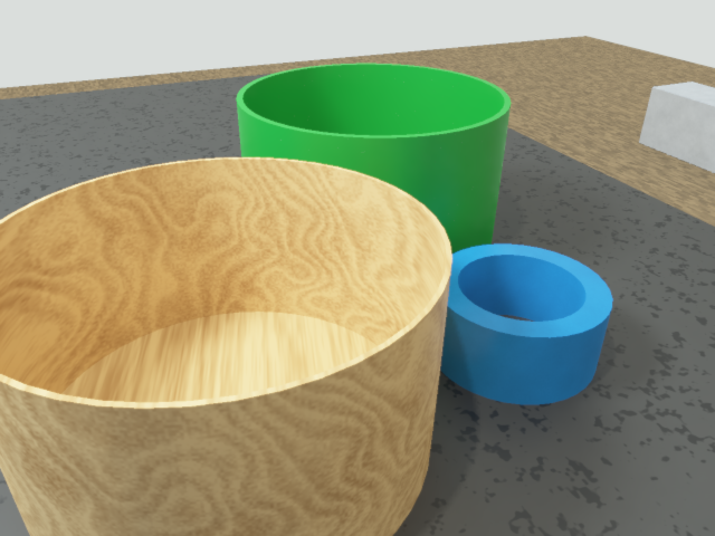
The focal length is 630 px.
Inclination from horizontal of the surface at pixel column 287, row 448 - 89°
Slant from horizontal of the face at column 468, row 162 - 90°
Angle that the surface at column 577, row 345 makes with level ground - 90°
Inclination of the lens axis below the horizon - 30°
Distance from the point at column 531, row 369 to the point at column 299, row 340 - 14.4 cm
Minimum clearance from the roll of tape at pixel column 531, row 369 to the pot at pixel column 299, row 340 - 2.1 cm
